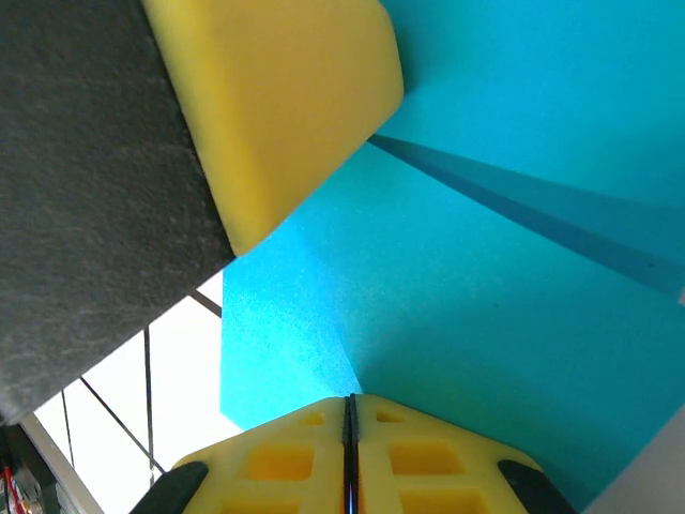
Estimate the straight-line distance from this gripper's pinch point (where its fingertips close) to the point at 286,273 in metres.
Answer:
0.036

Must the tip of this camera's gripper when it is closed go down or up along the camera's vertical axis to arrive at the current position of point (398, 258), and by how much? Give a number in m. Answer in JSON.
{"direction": "up", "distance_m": 0.035}

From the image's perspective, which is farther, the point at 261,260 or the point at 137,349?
the point at 137,349

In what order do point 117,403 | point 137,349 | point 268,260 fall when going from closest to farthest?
point 268,260 < point 137,349 < point 117,403

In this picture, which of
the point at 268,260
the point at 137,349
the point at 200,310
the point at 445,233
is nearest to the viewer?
the point at 445,233

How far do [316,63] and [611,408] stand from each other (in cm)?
6.6

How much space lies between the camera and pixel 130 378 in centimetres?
18.2

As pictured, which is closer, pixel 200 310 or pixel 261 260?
pixel 261 260

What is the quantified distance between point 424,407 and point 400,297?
24mm

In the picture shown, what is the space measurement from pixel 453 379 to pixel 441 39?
0.197 ft

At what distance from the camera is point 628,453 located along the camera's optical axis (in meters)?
0.065

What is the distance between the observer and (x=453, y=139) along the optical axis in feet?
0.229

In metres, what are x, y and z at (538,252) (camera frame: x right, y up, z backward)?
(0.031, 0.001, -0.066)

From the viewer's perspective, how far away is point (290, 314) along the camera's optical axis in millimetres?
105

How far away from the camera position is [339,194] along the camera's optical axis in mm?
86

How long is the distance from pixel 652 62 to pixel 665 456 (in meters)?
0.055

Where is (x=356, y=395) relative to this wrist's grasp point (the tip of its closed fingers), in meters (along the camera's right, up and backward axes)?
(0.001, 0.007, 0.008)

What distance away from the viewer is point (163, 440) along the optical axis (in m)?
0.176

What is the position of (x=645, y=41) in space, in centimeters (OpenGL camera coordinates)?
(3.8, 2.7, -5.2)

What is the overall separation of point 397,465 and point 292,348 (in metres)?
0.045

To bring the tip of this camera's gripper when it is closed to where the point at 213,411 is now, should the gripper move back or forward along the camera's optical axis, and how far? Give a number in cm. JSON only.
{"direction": "forward", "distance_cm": 5.0}

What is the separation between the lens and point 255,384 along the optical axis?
0.403ft

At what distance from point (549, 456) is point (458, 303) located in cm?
3.1

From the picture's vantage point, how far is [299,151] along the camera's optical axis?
5.0 cm

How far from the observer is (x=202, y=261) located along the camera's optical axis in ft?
0.159

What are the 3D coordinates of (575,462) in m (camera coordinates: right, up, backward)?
(0.039, -0.034, -0.070)

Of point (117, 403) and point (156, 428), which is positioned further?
point (117, 403)
